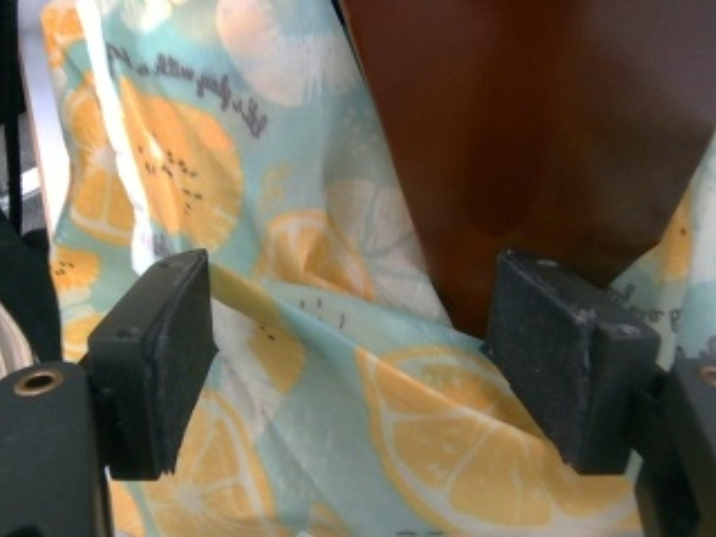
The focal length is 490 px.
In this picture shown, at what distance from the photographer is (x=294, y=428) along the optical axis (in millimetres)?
117

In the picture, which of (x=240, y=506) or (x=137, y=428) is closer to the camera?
(x=137, y=428)

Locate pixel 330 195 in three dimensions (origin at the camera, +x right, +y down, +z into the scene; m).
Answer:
(-0.008, -0.019, 0.130)

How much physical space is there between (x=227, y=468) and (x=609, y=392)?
0.10 m

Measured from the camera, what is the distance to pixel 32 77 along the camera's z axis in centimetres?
32.1

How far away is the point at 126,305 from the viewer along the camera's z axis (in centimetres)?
7.4

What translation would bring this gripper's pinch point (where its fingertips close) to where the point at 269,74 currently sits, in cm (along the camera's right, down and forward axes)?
(-2.3, -5.6, 1.0)

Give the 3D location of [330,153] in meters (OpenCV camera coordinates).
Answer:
(-0.008, -0.030, 0.128)

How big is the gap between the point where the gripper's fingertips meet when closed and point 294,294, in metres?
0.02

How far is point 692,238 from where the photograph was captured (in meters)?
0.11

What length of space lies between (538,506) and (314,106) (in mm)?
103

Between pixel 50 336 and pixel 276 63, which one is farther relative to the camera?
pixel 50 336

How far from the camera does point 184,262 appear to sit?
9.0cm

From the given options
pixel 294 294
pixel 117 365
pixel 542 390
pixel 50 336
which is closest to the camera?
pixel 117 365

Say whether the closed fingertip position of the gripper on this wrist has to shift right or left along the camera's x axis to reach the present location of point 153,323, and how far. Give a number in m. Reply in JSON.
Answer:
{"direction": "left", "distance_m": 0.031}

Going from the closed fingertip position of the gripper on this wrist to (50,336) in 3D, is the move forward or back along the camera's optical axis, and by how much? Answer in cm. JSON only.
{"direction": "forward", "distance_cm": 16.0}

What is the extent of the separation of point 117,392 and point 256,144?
0.08 m

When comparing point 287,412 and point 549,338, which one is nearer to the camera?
point 549,338

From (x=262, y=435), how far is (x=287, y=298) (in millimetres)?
36

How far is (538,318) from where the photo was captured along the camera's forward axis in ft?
0.28

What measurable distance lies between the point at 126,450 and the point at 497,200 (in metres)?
0.08

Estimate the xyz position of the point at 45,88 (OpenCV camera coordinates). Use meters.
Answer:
(-0.211, -0.122, 0.313)

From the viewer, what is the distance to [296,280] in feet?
0.40

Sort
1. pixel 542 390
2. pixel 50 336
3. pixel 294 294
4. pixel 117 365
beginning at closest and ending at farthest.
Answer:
pixel 117 365 < pixel 542 390 < pixel 294 294 < pixel 50 336

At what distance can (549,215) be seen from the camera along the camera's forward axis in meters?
0.09

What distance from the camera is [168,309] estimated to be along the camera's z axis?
75 millimetres

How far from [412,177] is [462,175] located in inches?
0.44
